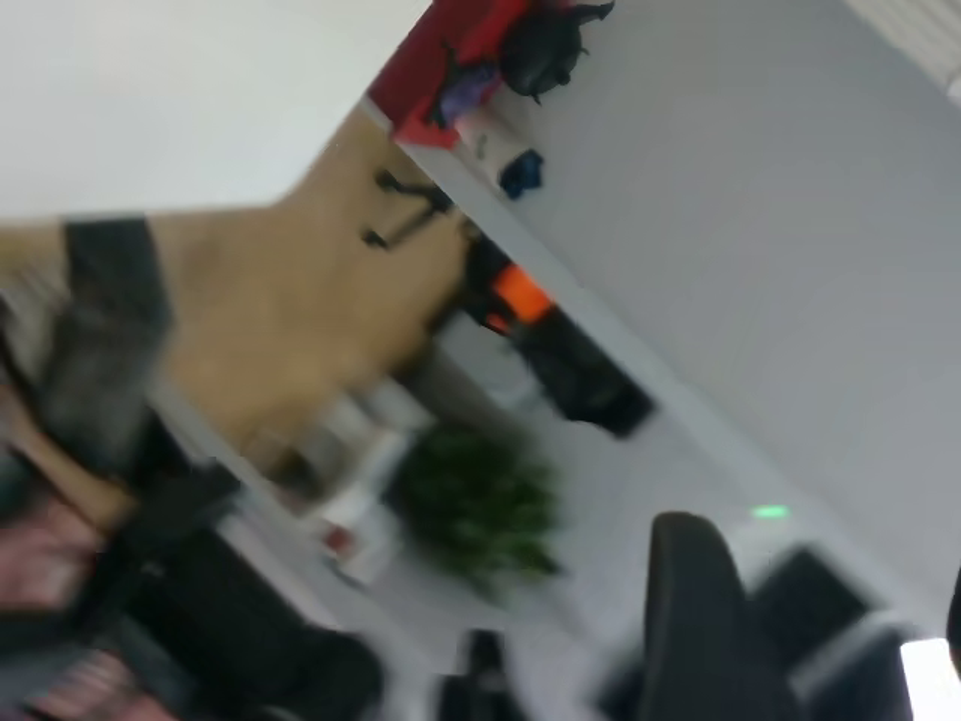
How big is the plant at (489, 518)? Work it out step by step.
True size ~ 85.1 cm
Opposite edges: (434, 428), (527, 578)
Size in pixels = sqrt((527 - 434)**2 + (578 - 428)**2) = 176 px
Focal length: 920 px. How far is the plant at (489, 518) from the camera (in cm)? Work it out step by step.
Distance = focal length * true size / size in pixels = 920 * 85.1 / 176 = 444.8 cm
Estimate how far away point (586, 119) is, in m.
1.457
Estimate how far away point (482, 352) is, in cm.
431.9
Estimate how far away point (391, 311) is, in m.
4.024
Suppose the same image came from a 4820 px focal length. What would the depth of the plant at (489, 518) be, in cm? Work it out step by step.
Distance = focal length * true size / size in pixels = 4820 * 85.1 / 176 = 2330.6 cm
